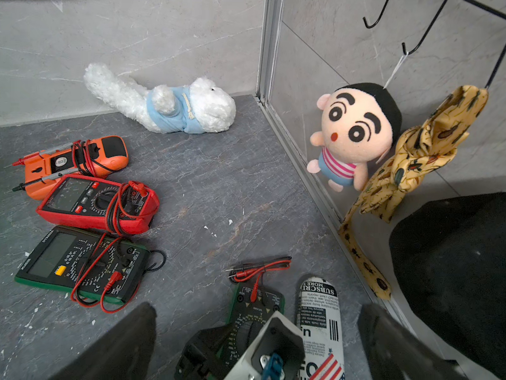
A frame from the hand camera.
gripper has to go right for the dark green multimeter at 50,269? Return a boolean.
false

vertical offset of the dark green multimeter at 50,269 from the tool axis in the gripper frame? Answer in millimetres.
It's 147mm down in the gripper's frame.

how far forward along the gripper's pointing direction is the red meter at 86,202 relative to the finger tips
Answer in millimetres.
Something like 241mm.

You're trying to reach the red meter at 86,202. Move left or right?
Left for the red meter at 86,202.

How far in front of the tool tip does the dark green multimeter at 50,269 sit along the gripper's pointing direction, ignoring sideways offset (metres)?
About 0.163m, forward only.

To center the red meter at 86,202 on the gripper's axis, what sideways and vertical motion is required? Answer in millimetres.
It's 292mm left and 85mm down.

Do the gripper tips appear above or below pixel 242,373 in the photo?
The gripper tips appear above pixel 242,373 in the photo.

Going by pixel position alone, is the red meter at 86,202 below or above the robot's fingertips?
The red meter at 86,202 appears above the robot's fingertips in the 2D image.

